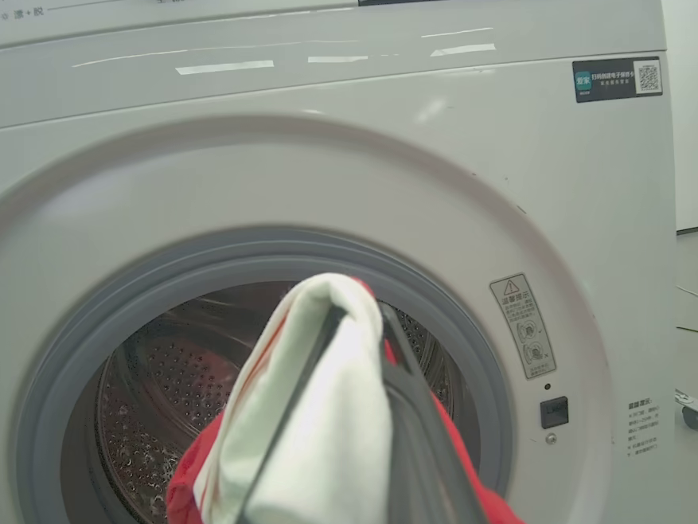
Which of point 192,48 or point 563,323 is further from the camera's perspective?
point 563,323

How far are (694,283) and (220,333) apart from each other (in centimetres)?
223.5

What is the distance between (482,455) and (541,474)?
0.182ft

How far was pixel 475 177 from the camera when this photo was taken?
230 mm

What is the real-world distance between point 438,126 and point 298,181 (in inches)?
3.43

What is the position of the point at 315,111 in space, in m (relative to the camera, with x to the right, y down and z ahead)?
(-0.018, -0.081, 0.216)

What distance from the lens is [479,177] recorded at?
0.230 metres

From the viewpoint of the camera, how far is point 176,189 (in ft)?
0.728

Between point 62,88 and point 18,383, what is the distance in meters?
0.167

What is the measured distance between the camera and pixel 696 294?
1634 millimetres

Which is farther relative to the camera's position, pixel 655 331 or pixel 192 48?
pixel 655 331

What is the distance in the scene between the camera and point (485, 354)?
257 mm

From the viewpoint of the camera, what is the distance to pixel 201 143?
217mm

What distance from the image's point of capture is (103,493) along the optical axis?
29.4cm

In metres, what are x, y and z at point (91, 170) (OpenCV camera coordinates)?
(-0.137, -0.049, 0.212)

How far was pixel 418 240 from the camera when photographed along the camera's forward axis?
24.3cm

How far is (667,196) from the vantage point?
0.248 meters

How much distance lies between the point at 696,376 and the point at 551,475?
118.9 cm

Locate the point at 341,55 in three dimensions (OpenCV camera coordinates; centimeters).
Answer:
(-0.4, -11.2, 21.5)

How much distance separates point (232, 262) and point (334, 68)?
123 mm
